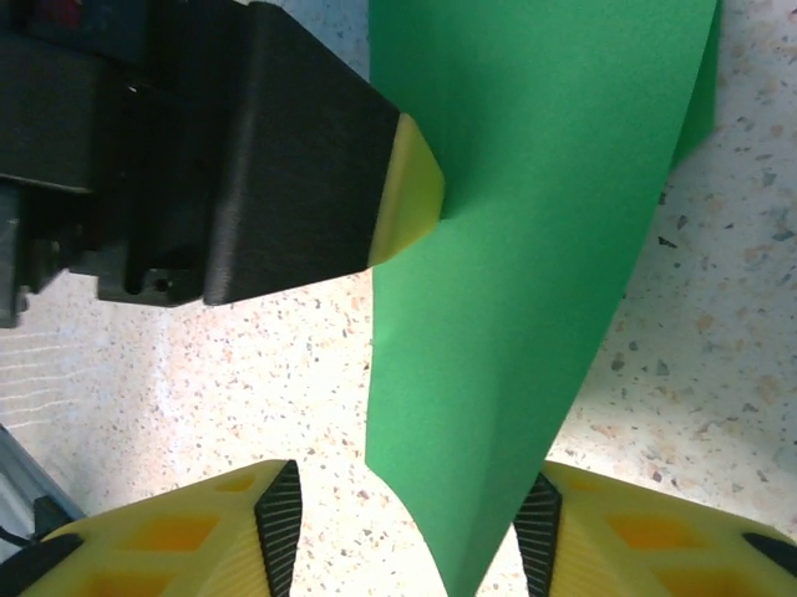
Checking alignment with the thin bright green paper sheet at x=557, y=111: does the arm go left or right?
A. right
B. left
A
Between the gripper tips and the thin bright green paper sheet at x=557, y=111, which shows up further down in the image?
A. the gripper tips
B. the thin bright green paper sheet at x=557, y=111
A
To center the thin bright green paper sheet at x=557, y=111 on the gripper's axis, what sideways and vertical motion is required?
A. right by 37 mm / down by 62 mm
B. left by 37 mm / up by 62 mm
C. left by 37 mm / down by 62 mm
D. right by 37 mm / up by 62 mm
D
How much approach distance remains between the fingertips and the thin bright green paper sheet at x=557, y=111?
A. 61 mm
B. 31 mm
A
